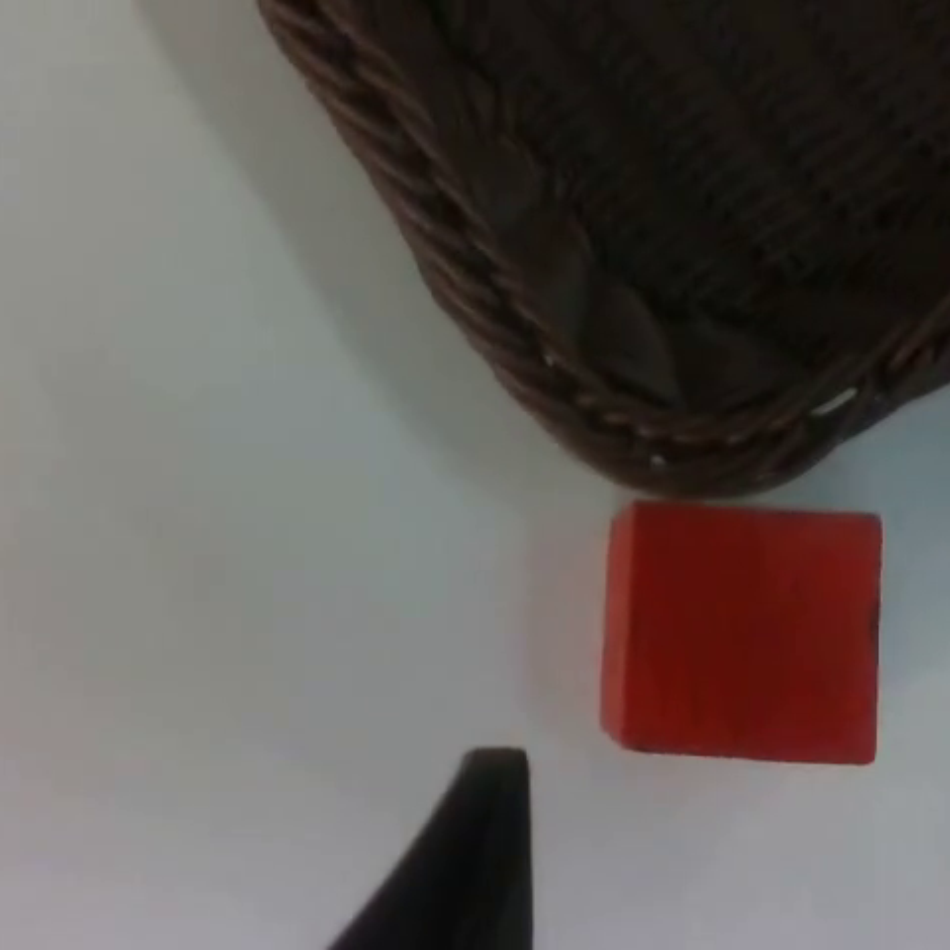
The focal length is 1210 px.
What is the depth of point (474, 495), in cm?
27.8
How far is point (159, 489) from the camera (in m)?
0.274
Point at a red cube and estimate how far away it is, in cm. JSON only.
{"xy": [741, 654], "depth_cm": 22.9}
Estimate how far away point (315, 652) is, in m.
0.272
